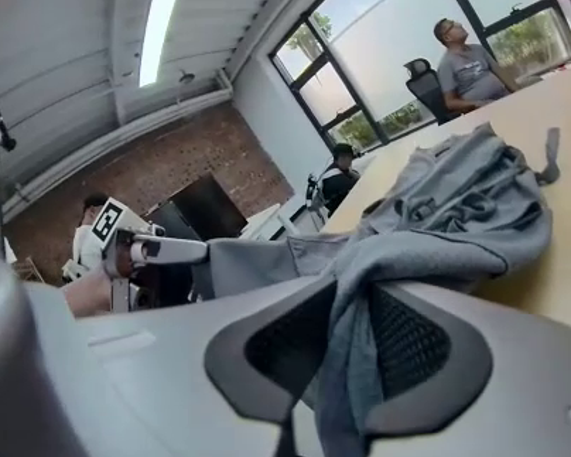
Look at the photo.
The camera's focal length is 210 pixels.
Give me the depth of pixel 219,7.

1609 mm

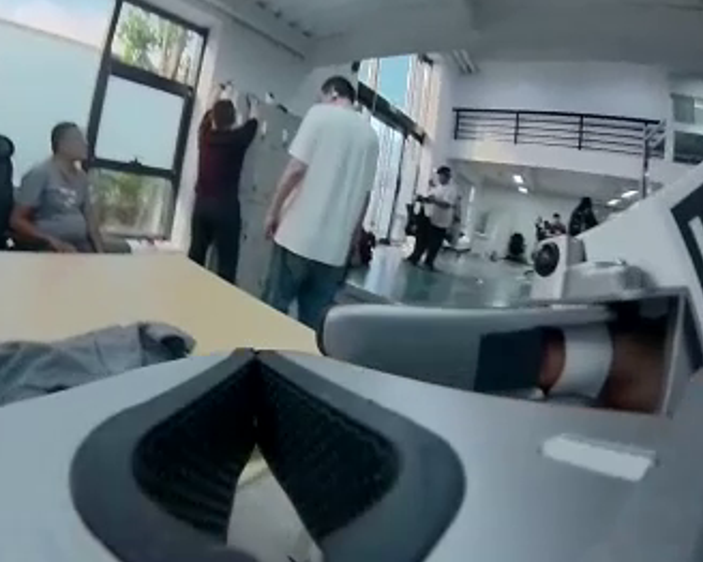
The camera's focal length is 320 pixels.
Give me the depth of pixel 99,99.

1728 mm

